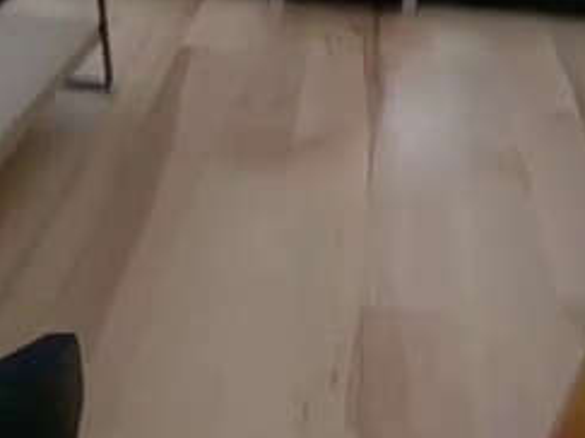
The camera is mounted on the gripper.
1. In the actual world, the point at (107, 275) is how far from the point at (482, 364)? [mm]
175
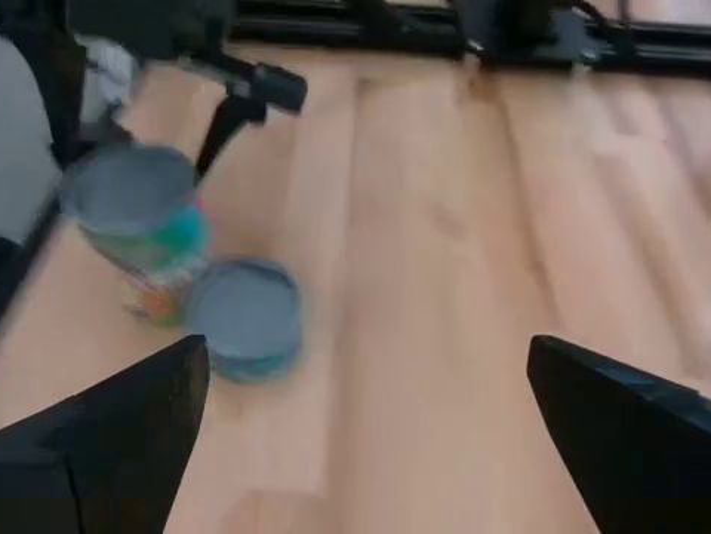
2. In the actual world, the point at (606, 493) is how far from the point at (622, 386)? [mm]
20
